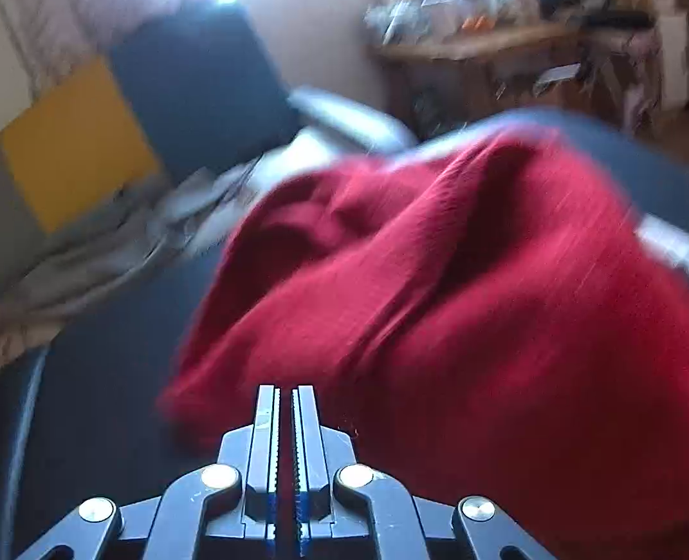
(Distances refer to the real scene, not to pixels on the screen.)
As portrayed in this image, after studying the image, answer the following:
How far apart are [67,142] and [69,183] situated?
11.5 cm

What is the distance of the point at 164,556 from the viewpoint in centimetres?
5.0

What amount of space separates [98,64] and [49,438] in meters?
0.941

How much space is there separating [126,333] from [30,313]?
57.0 cm

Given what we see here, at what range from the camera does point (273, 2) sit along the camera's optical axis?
3.605 feet

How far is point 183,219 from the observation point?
0.800 metres

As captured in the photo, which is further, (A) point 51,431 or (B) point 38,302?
(B) point 38,302

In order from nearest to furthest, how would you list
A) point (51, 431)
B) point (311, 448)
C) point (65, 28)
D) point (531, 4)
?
point (311, 448)
point (51, 431)
point (65, 28)
point (531, 4)

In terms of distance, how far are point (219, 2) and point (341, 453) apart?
4.118ft

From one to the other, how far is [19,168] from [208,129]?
1.793 feet

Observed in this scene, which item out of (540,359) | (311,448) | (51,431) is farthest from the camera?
(51,431)

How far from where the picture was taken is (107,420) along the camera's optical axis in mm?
350

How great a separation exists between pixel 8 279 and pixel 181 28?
2.848 feet

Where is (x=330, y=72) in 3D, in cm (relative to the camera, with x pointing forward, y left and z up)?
(129.8, 2.5, 74.7)

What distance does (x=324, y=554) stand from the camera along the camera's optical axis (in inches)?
2.58

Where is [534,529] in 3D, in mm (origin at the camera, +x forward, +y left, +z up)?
(143, -94, -113)

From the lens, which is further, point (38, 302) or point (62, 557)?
point (38, 302)

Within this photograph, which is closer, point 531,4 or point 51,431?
point 51,431

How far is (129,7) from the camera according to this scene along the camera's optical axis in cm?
81.0

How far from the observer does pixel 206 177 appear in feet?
2.947

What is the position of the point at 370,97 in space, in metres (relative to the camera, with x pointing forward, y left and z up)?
(1.413, -0.120, 0.695)

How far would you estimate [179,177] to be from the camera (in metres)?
0.953

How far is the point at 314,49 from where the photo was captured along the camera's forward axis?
1238 mm
